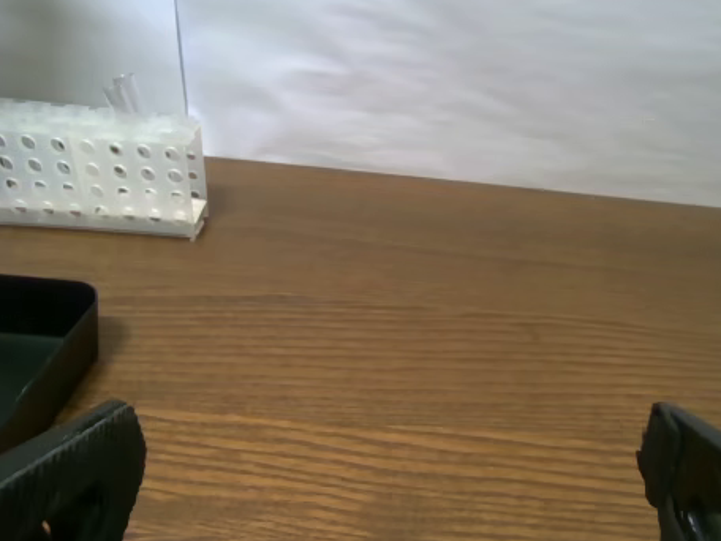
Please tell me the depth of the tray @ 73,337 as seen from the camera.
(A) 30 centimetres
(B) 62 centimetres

A

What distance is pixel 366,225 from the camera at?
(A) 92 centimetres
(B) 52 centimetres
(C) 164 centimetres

B

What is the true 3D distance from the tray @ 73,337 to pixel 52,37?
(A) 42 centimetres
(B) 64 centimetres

A

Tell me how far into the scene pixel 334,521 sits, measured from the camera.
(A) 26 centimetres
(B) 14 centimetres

A

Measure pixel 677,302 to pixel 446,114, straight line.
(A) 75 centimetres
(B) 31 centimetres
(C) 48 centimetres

B

